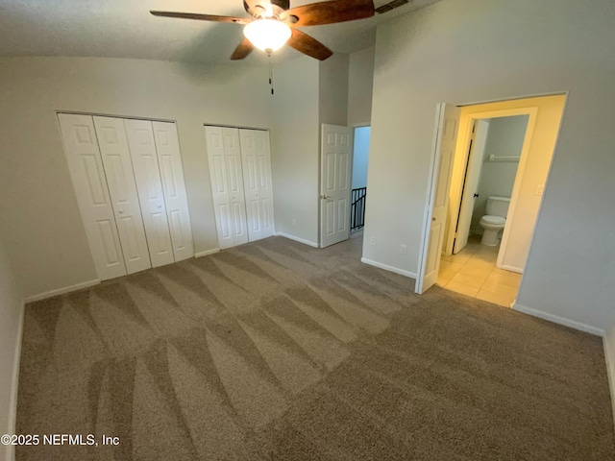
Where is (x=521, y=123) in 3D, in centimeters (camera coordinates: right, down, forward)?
(354, -177, 408)

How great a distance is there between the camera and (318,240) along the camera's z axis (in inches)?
164

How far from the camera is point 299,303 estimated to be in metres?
2.61

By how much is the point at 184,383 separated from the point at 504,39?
146 inches

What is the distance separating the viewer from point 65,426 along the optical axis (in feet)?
4.70

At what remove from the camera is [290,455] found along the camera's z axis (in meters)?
1.29

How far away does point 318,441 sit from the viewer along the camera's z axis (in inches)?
53.1

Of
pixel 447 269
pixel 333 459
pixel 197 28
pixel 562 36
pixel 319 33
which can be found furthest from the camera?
pixel 447 269

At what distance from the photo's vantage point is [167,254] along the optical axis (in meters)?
3.58

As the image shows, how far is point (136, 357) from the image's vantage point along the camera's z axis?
192cm

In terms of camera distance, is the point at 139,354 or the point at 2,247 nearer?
the point at 139,354

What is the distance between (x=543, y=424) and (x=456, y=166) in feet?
10.2

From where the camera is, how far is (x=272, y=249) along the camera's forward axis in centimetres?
412

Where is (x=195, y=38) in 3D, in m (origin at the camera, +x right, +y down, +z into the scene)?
(-1.15, -1.97, 2.54)

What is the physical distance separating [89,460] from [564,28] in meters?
4.17

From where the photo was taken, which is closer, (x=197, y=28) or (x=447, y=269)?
(x=197, y=28)

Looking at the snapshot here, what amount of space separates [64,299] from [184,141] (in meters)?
2.34

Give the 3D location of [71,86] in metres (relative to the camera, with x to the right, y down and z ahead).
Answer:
(-2.48, -1.51, 2.59)

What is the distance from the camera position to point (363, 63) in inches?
143

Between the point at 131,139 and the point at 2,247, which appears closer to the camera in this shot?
the point at 2,247

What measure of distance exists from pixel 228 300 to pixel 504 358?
251 cm

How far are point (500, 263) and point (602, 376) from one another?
6.10 ft

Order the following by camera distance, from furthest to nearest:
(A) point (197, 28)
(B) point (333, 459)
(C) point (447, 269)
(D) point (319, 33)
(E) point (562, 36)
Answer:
(C) point (447, 269) > (D) point (319, 33) > (A) point (197, 28) > (E) point (562, 36) > (B) point (333, 459)
